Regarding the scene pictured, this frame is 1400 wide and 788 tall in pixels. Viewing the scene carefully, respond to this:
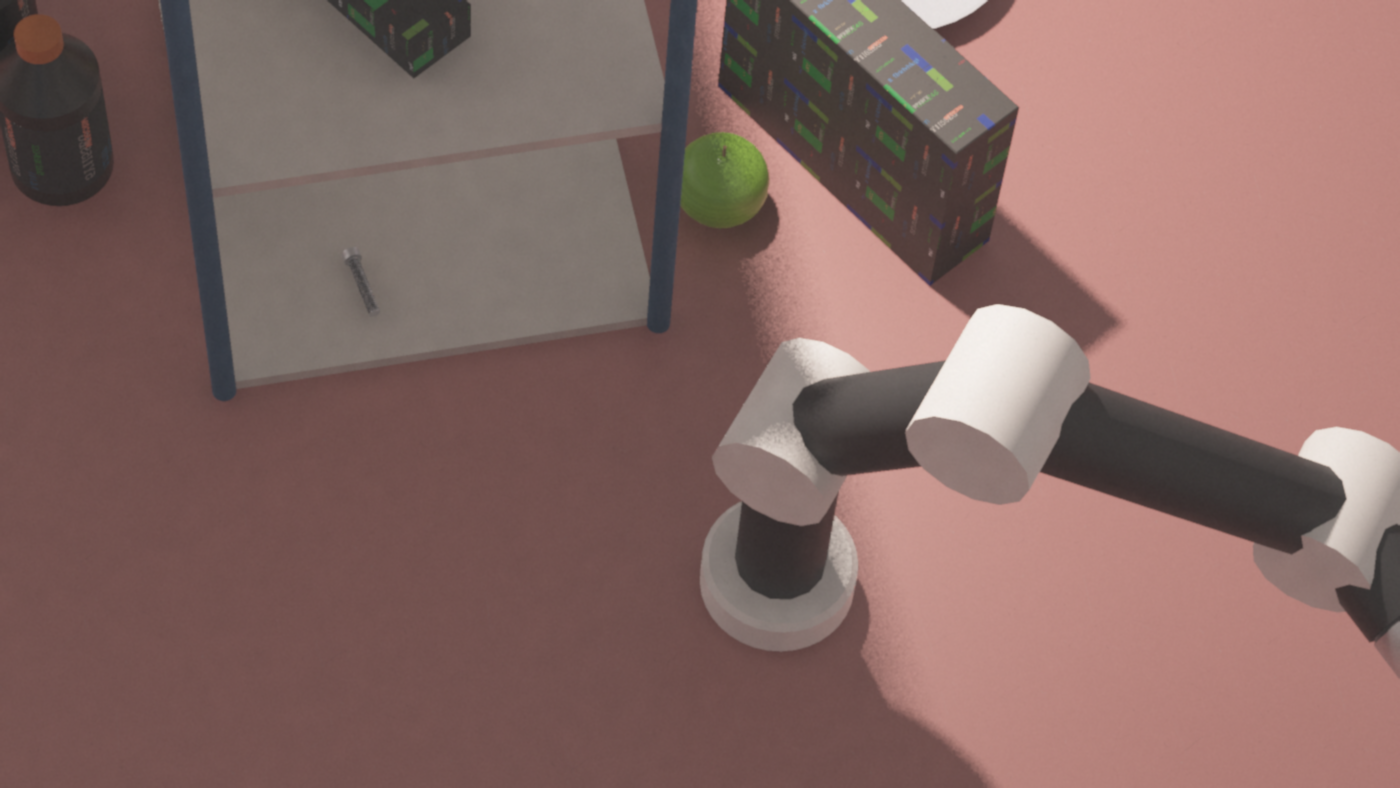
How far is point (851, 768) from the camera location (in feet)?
7.225

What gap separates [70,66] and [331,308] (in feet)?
0.759

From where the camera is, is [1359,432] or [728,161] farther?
[728,161]

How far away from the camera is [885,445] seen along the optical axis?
200.0cm

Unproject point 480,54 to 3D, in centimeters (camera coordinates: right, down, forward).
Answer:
(-13.5, -20.8, 217.2)

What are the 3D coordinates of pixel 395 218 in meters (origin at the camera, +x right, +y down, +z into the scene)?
(-0.205, -0.118, 2.378)

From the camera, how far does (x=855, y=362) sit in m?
2.080

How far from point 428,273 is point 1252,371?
1.817ft

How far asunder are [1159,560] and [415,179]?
0.561 meters

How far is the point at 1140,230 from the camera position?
7.926 feet

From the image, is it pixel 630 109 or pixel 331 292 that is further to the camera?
pixel 331 292

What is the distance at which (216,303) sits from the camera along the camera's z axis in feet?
7.242

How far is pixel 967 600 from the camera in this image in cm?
226.6

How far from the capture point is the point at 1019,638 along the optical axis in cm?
225.4

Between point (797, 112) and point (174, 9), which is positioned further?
point (797, 112)

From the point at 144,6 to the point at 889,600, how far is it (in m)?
0.680

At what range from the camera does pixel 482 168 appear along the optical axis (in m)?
2.402
